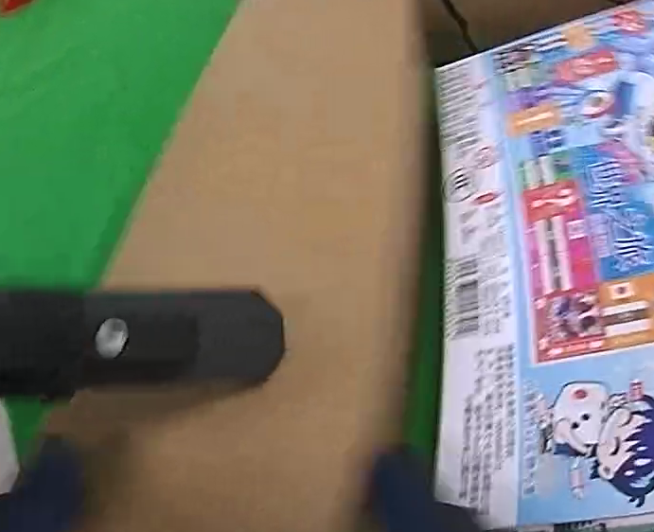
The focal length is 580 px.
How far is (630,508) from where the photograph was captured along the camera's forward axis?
95 millimetres

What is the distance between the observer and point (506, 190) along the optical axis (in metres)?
0.160

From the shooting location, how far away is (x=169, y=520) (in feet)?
0.332

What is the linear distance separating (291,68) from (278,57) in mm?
10

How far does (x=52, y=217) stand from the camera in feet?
0.844

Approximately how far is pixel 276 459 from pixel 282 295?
3.7 cm

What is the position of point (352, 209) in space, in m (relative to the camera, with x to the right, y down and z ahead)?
(0.006, -0.013, 0.140)

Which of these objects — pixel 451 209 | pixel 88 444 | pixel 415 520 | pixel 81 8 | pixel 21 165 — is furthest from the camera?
pixel 81 8

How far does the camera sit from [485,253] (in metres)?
0.151

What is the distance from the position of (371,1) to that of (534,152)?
0.091 meters

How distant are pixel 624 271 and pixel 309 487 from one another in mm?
87

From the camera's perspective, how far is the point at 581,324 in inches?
4.88

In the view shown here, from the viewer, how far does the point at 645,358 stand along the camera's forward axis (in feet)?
0.362

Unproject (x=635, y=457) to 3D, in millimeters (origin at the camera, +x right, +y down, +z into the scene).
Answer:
(63, 36, 100)

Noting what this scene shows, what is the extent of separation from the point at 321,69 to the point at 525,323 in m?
0.103

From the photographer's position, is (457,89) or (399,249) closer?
(399,249)

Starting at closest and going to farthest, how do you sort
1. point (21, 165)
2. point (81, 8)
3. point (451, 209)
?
1. point (451, 209)
2. point (21, 165)
3. point (81, 8)

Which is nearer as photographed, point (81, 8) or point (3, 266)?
point (3, 266)

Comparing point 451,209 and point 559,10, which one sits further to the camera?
point 559,10

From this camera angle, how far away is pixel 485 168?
0.170m

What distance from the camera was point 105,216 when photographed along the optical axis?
24.8 centimetres

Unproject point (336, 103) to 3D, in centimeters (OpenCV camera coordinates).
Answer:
(0.4, -4.8, 16.8)

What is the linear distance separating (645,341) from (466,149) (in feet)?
0.288
